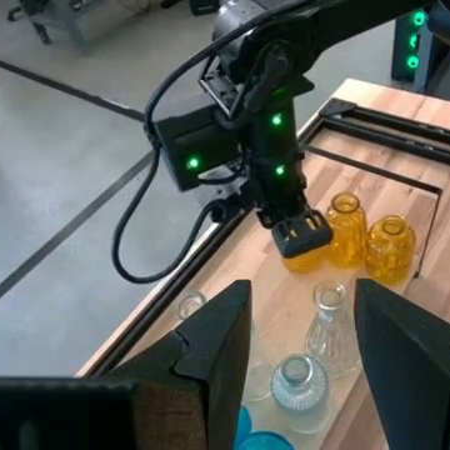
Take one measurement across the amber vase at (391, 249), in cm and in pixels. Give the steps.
Physical span: about 5.7 cm
Endpoints: (368, 246), (412, 253)
Apparent span = sqrt((412 - 368)^2 + (253 - 246)^2) = 45 px
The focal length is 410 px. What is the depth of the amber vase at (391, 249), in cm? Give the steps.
Distance from the camera = focal length * physical span / apparent span = 410 * 5.7 / 45 = 51.9 cm
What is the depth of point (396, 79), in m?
2.310
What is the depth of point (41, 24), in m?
3.360
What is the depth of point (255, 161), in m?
0.392
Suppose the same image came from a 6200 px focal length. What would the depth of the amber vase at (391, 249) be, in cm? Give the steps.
Distance from the camera = focal length * physical span / apparent span = 6200 * 5.7 / 45 = 785.3 cm
